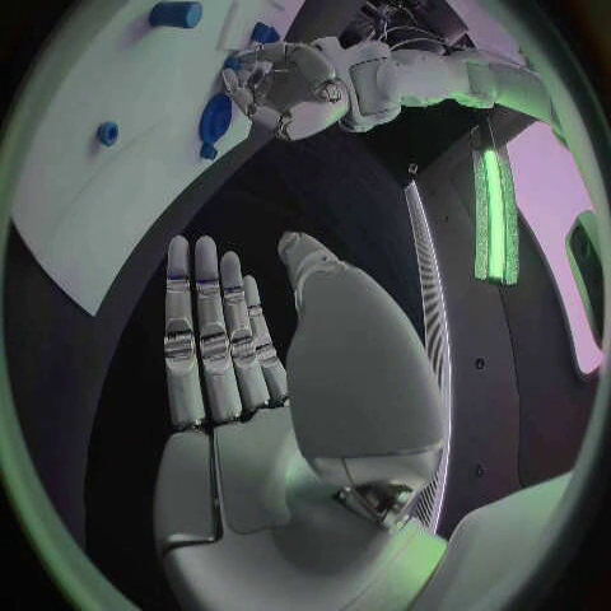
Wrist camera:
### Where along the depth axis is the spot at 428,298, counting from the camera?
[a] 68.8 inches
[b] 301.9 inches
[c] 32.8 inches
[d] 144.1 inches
a

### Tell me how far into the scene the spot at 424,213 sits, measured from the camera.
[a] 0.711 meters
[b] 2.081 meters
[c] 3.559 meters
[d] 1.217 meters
b

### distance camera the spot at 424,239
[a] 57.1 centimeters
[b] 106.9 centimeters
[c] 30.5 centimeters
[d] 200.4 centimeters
d

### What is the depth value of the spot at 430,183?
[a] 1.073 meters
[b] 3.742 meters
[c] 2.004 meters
c

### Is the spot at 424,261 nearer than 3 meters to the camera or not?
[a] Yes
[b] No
a

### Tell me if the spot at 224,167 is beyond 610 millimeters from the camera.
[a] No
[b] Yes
a

